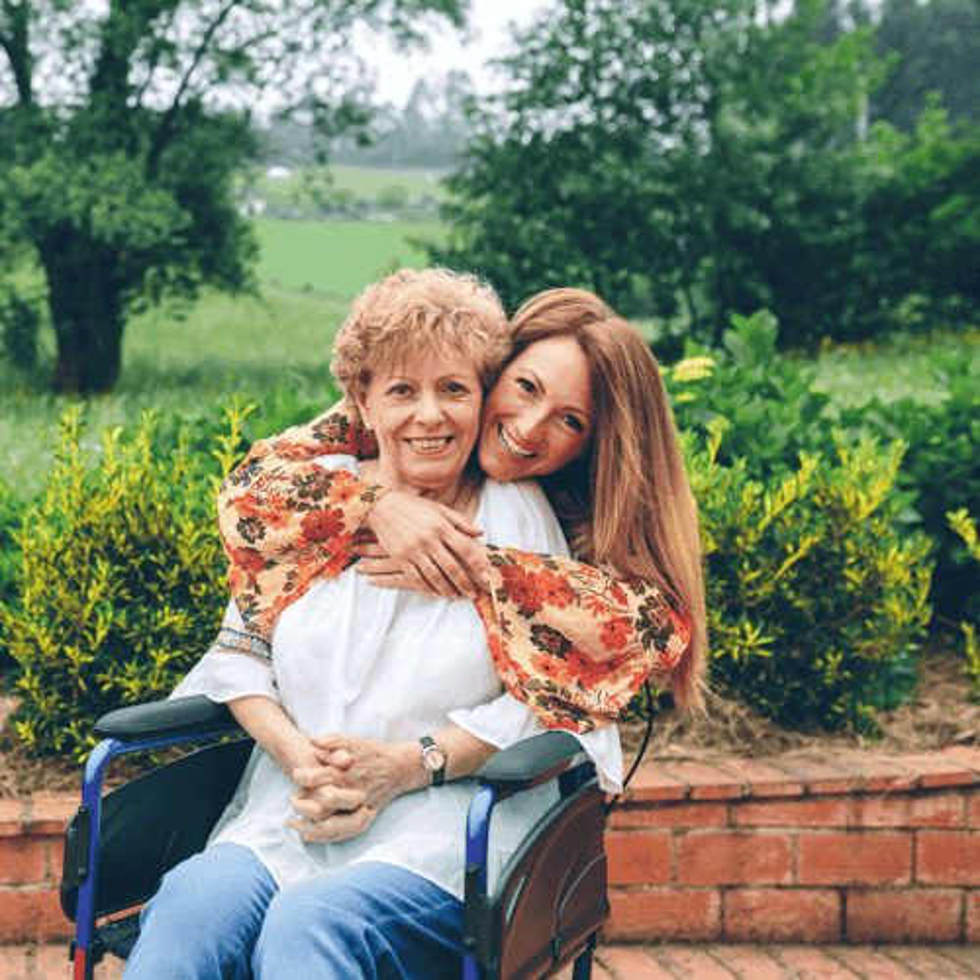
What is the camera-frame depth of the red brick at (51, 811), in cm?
258.2
